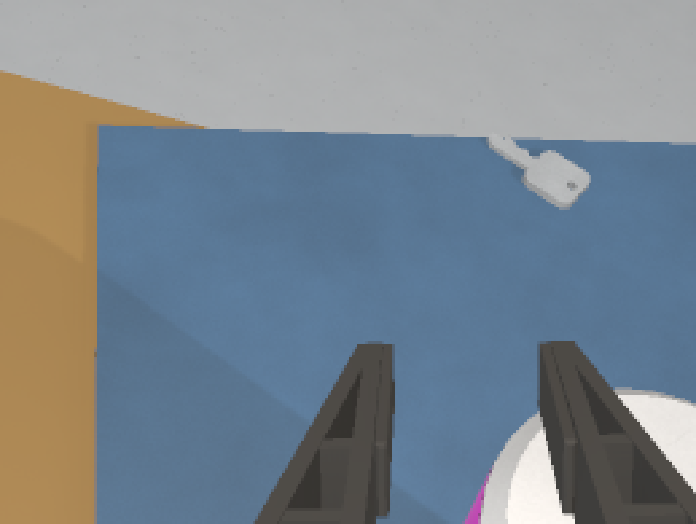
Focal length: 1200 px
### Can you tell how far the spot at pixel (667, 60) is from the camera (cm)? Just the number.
187.4

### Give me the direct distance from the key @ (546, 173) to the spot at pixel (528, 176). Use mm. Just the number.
8

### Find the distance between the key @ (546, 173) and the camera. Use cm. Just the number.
43.9

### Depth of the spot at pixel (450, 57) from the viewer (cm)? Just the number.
178.6

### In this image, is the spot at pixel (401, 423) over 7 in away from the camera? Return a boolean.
true

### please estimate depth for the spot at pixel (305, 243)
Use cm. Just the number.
40.4

